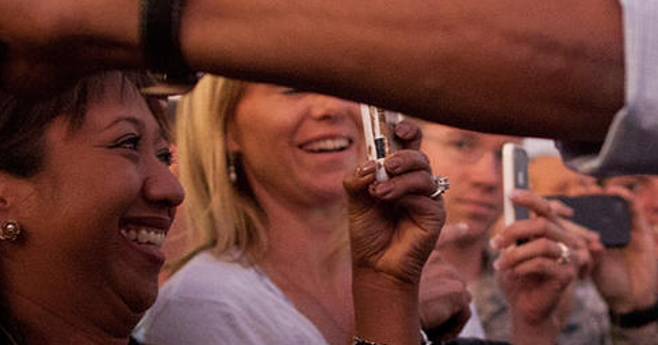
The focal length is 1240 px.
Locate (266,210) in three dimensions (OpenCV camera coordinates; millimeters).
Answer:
(-167, 102, 3401)

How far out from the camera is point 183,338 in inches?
114

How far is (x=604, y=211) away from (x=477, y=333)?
0.63 m

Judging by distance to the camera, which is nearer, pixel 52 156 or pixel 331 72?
pixel 331 72

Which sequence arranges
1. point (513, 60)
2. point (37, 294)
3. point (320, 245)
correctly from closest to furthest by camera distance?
point (513, 60), point (37, 294), point (320, 245)

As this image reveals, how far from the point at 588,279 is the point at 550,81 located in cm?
292

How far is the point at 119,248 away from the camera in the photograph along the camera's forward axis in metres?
2.56

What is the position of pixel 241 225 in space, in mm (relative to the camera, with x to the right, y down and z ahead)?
(-227, 139, 3339)

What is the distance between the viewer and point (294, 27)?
4.63 ft

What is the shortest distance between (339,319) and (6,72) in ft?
5.20

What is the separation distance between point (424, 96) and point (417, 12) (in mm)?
94

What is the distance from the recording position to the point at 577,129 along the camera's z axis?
139cm

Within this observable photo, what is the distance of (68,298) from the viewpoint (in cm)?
248

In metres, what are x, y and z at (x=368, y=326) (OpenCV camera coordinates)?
(0.08, 0.31, 2.48)

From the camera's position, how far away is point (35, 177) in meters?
2.52

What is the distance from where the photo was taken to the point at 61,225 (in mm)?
2501

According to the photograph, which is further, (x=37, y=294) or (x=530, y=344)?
(x=530, y=344)

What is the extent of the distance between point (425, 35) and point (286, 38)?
0.53 ft

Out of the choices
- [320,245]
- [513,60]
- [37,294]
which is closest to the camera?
[513,60]

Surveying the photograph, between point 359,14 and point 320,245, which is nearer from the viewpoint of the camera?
point 359,14

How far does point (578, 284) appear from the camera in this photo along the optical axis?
174 inches

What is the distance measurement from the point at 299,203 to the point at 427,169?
938 millimetres

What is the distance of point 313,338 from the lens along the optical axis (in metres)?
2.97
